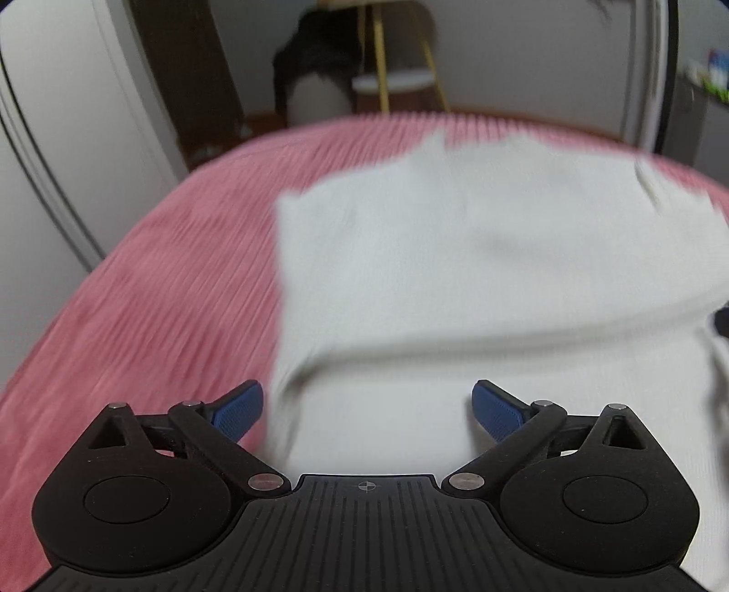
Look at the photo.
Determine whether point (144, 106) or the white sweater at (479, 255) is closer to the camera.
the white sweater at (479, 255)
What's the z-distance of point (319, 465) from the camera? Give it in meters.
0.159 m from the camera.
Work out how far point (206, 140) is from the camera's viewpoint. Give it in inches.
Approximately 84.0 in.
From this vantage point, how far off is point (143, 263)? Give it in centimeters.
Roughly 30.5 cm from the viewpoint.
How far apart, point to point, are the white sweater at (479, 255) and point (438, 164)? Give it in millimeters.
Estimated: 122 mm.
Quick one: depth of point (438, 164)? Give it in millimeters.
The camera is 296 mm from point (438, 164).
